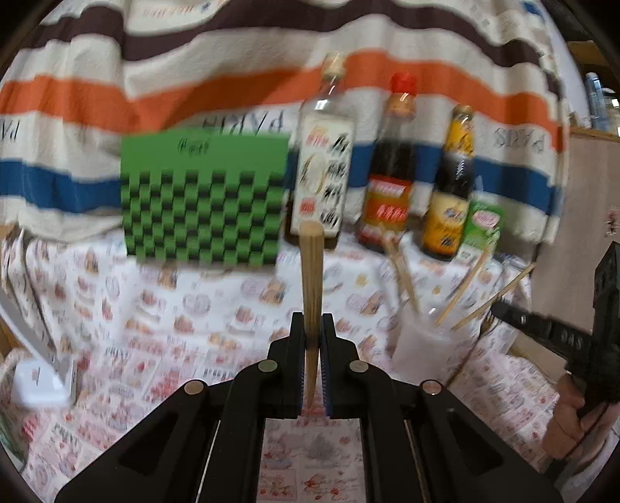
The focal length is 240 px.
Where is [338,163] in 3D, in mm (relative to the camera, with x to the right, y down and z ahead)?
(34, -109, 256)

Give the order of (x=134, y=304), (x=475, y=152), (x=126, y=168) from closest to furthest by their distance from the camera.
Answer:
(x=126, y=168) < (x=134, y=304) < (x=475, y=152)

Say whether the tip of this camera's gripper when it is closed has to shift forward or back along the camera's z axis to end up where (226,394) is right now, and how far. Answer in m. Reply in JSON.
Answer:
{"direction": "back", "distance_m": 0.063}

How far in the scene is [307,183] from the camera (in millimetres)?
263

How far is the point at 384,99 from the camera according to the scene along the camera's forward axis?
25.5cm

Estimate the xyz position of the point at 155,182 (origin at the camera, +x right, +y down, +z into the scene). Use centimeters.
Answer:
(-14.6, -7.3, 18.4)

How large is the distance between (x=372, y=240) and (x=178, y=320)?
282mm

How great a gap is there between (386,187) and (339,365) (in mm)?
252

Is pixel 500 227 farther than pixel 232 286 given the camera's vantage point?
Yes

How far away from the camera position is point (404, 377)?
0.28m

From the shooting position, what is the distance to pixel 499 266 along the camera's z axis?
1.115 feet

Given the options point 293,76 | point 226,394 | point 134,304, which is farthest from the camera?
point 293,76

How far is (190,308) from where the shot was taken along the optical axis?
0.27 metres

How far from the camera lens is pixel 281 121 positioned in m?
0.31

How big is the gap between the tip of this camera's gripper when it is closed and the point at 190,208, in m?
0.15

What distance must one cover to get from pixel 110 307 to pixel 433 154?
51.4 centimetres

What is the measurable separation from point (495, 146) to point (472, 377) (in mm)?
401

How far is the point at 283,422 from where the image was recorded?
210mm

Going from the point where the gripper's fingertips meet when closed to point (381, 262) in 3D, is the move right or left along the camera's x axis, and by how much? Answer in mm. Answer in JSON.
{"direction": "right", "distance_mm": 91}

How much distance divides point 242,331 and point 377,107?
0.35 metres

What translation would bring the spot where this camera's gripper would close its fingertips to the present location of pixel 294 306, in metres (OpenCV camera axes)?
(-0.017, 0.025, 0.161)

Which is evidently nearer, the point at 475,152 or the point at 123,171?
the point at 123,171

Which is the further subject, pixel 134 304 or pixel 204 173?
pixel 134 304

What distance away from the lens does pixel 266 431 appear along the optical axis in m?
0.20

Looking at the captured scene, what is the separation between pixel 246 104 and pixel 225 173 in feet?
0.57

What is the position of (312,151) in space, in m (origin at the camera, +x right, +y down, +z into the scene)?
(0.004, -0.119, 0.248)

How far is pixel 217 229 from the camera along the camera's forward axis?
0.706 ft
